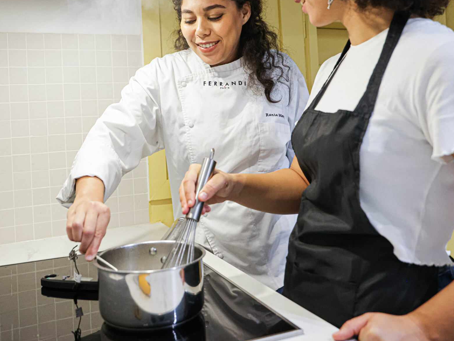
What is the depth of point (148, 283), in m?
0.753
